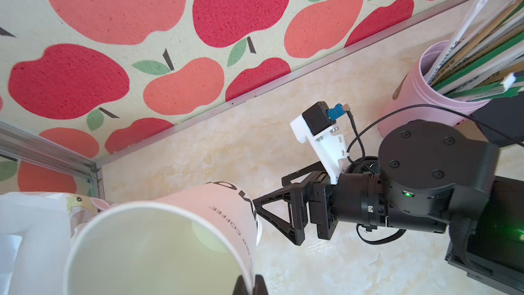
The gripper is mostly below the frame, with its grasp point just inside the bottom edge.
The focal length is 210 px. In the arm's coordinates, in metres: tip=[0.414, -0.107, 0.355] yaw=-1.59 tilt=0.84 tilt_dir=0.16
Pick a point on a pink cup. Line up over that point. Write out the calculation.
Pink cup: at (414, 91)
Where the gripper would land: (280, 255)
Offset right in the picture ≈ 0.225 m
Offset up in the picture ≈ 0.226 m
Picture right, in the arm's axes = (cos(yaw), sin(yaw)) = (cos(-1.59), sin(-1.59)) = (-0.019, -1.000)
Picture up, in the arm's axes = (-sin(yaw), cos(yaw)) = (1.000, -0.019)
Move = offset right * picture right + offset up * picture up = 0.225 * (-0.019, -1.000) + 0.226 * (1.000, -0.019) = (0.222, -0.229) m
Goal = tip + move = (0.414, -0.107) + (0.222, -0.229) = (0.636, -0.336) m
Distance to move = sqrt(0.222^2 + (-0.229)^2) = 0.319 m
Lined up already (within 0.02 m)? 0.319 >= 0.02, so no
